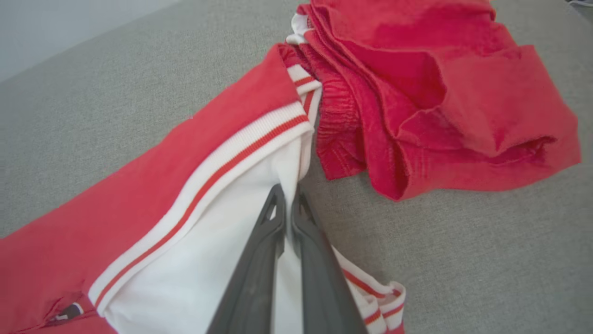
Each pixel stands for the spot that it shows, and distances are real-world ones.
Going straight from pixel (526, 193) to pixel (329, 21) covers 17 cm.
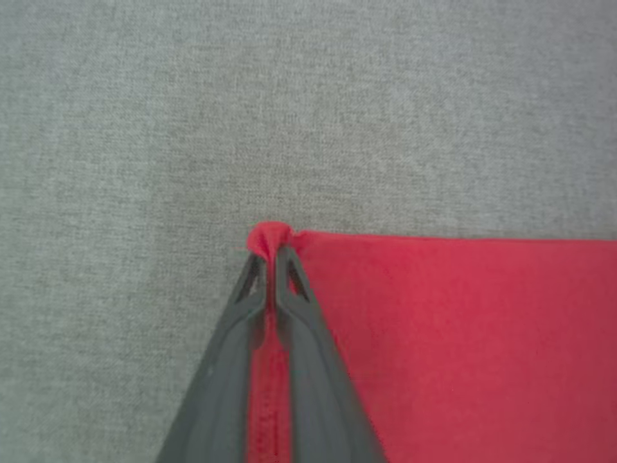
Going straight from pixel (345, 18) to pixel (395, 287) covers 10 cm.
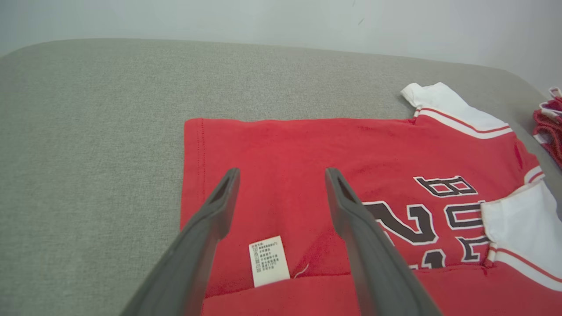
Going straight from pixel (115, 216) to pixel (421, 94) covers 36 cm.
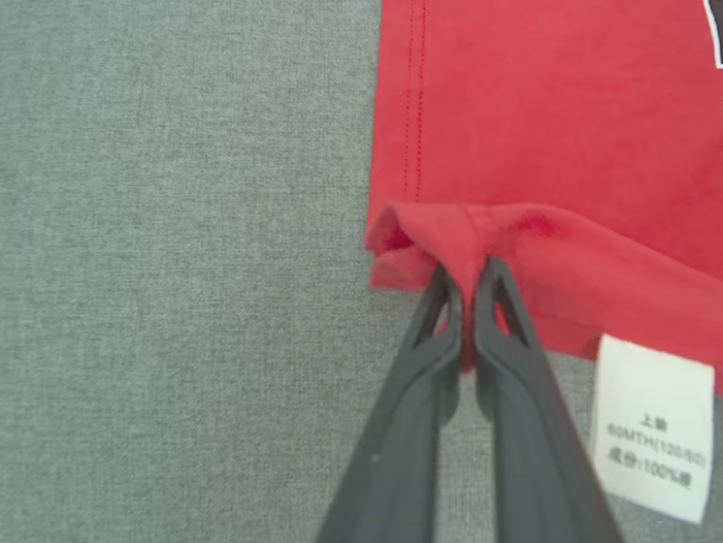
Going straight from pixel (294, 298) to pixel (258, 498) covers 6 cm.
